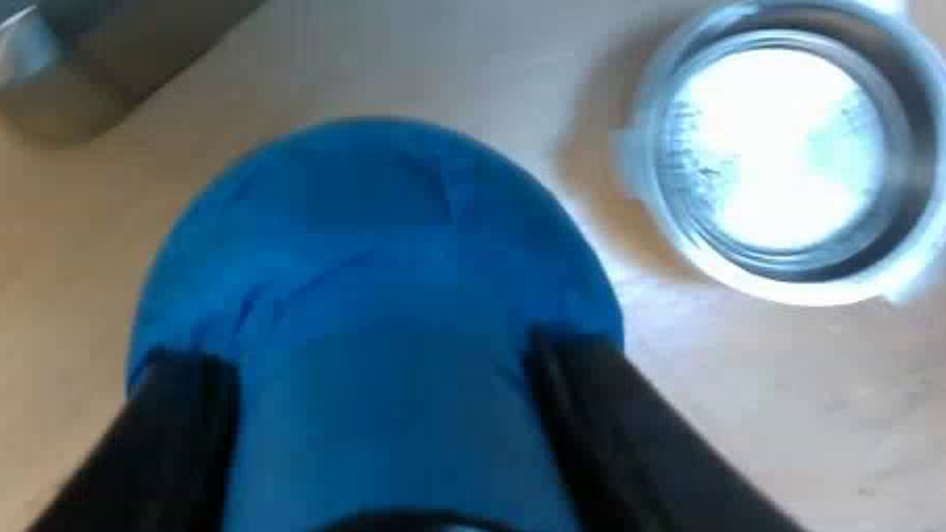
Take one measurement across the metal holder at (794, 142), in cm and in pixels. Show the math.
Actual span ≈ 6.0 cm
Edge pixels: (687, 261), (929, 40)
Apparent span = sqrt((929 - 687)^2 + (261 - 40)^2) = 328 px
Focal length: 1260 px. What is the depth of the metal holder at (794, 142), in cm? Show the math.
Distance = focal length * actual span / apparent span = 1260 * 6.0 / 328 = 23.0 cm
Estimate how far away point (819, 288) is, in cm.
24.4
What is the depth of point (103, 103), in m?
0.254
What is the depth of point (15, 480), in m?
0.277
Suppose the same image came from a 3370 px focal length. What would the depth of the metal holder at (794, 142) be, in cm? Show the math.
Distance = focal length * actual span / apparent span = 3370 * 6.0 / 328 = 61.6 cm
